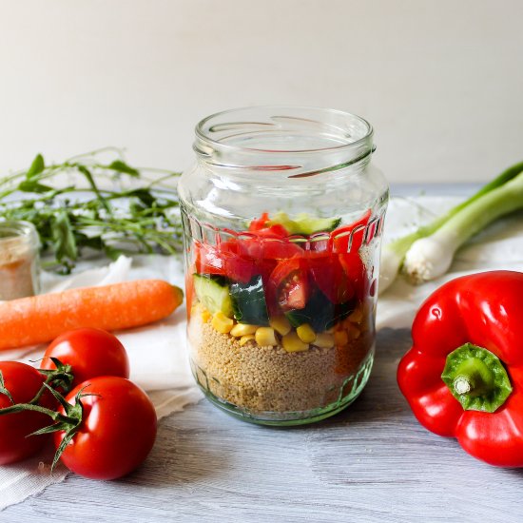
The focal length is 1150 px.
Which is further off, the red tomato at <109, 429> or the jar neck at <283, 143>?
The jar neck
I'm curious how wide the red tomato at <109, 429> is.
4.3 cm
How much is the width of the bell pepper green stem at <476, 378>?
3.1 cm
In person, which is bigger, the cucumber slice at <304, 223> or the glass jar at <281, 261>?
The glass jar
